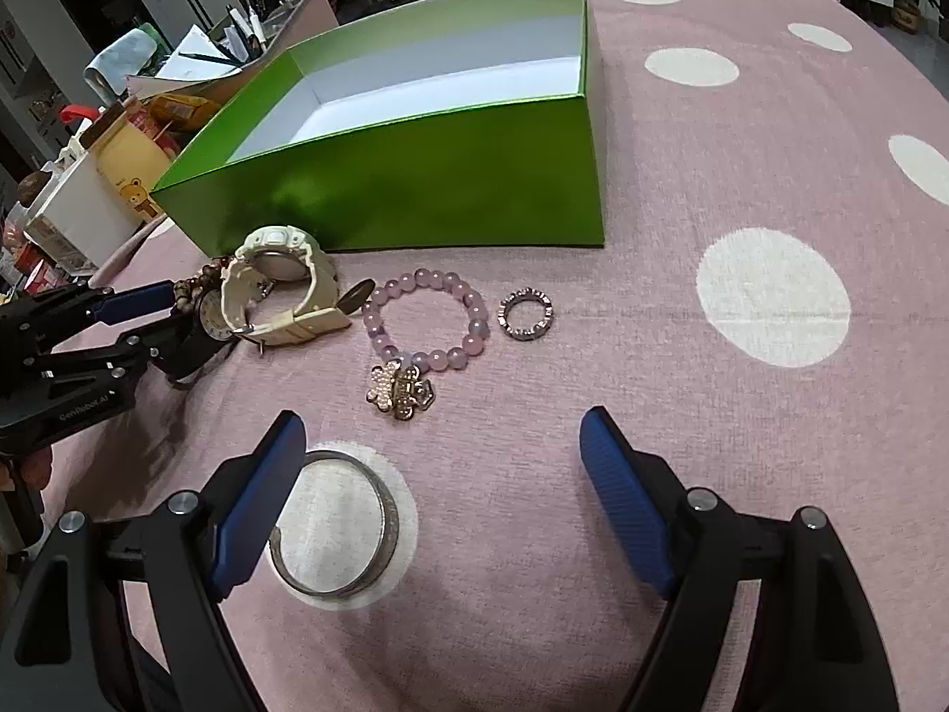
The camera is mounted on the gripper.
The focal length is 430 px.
### If you kept only the pixel columns with index below width / 2, would the cream plastic watch still be visible?
Yes.

### If the image were mistakenly rotated 180 degrees, which side of centre would the cream plastic watch land on, left or right?
Right.

